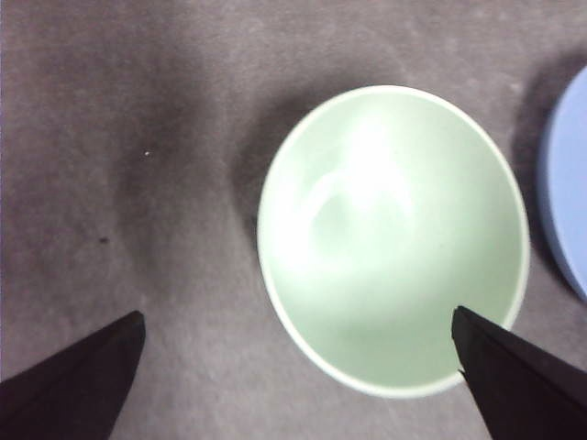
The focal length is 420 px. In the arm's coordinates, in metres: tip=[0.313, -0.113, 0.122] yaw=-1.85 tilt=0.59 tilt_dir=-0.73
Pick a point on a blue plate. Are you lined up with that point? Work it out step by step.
Blue plate: at (563, 153)
Going straight down, the gripper lands at: (249, 308)
Gap right in the picture ≈ 0.211 m
Gap up in the picture ≈ 0.099 m
Picture right, in the arm's axes = (cos(yaw), sin(yaw)) = (cos(-1.85), sin(-1.85)) = (-0.276, -0.961)
Picture up, in the arm's axes = (-sin(yaw), cos(yaw)) = (0.961, -0.276)
Move = gap right × picture right + gap up × picture up = 0.211 × (-0.276, -0.961) + 0.099 × (0.961, -0.276) = (0.037, -0.230) m
Target = tip + move = (0.313, -0.113) + (0.037, -0.230) = (0.350, -0.343) m
Distance to move = √(0.037² + (-0.230)²) = 0.233 m
Lined up (within 0.02 m)? 0.233 ≥ 0.02, so no
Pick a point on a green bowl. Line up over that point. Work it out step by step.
Green bowl: at (394, 224)
Going straight down, the gripper lands at: (249, 308)
Gap right in the picture ≈ 0.081 m
Gap up in the picture ≈ 0.046 m
Picture right, in the arm's axes = (cos(yaw), sin(yaw)) = (cos(-1.85), sin(-1.85)) = (-0.276, -0.961)
Picture up, in the arm's axes = (-sin(yaw), cos(yaw)) = (0.961, -0.276)
Move = gap right × picture right + gap up × picture up = 0.081 × (-0.276, -0.961) + 0.046 × (0.961, -0.276) = (0.022, -0.091) m
Target = tip + move = (0.313, -0.113) + (0.022, -0.091) = (0.335, -0.204) m
Distance to move = √(0.022² + (-0.091)²) = 0.094 m
Lined up to begin with (within 0.02 m)? 0.094 ≥ 0.02, so no
